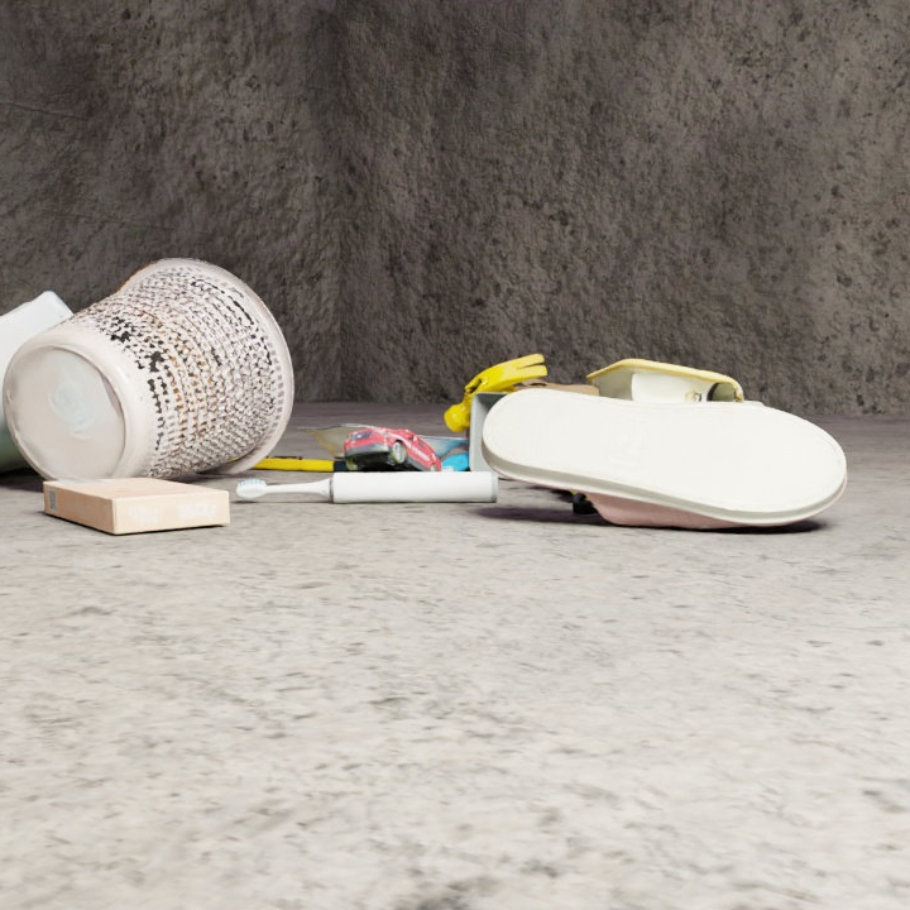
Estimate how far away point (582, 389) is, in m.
1.573
